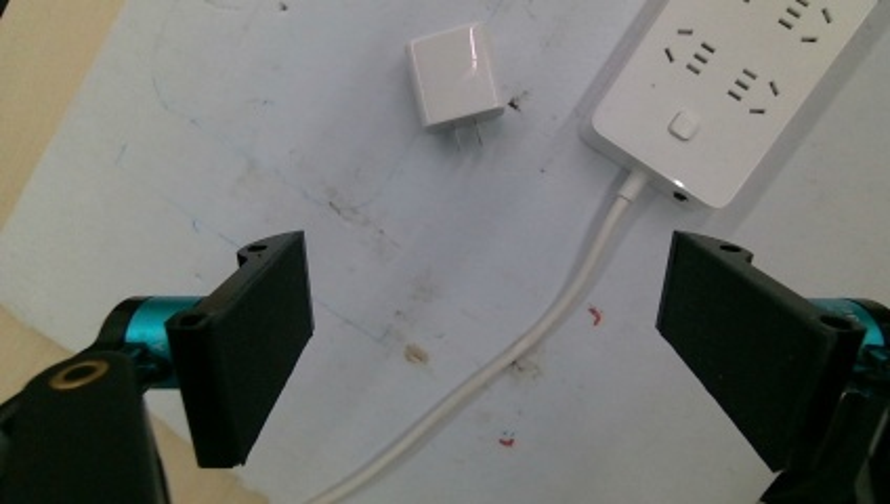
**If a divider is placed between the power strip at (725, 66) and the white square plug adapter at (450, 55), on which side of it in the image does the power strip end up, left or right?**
right

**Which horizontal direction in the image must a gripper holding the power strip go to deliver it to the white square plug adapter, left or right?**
left

